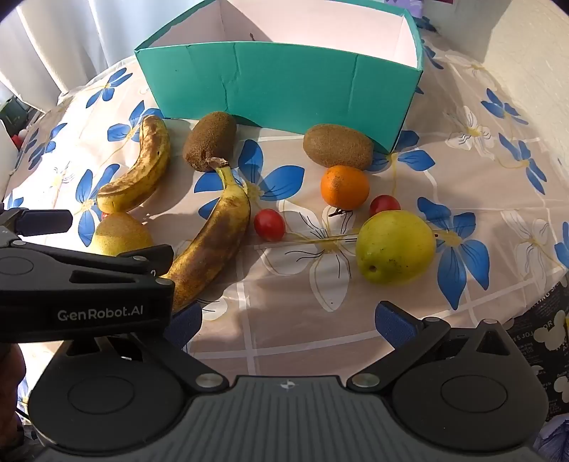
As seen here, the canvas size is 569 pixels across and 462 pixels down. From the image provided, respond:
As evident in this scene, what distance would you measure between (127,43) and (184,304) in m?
0.583

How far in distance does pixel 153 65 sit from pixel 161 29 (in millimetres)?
66

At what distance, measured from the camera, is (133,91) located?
0.332 m

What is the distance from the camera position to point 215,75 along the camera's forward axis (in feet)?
0.713

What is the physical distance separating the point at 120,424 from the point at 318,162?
24.1 cm

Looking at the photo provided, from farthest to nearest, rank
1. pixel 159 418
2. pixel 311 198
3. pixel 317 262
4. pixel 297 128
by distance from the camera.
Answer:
pixel 297 128, pixel 311 198, pixel 317 262, pixel 159 418

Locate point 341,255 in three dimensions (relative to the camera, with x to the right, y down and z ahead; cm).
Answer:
(4.5, 1.3, 21.9)

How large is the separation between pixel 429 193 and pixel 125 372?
27.7cm

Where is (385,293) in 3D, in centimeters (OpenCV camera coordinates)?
(8.1, 4.5, 20.6)

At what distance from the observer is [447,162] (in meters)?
0.256

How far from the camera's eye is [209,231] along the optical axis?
7.75 inches

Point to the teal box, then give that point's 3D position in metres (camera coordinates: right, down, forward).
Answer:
(284, 82), at (-0.002, -0.142, 0.210)

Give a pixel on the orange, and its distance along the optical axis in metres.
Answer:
[344, 187], 0.207 metres

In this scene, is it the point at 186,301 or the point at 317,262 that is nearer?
the point at 186,301

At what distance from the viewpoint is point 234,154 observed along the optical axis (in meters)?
0.264

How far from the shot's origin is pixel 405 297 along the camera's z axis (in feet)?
0.669

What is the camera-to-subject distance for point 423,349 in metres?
0.067

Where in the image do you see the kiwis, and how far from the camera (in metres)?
[338, 146], 0.224 metres

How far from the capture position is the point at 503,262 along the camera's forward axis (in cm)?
21.0

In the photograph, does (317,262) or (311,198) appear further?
(311,198)
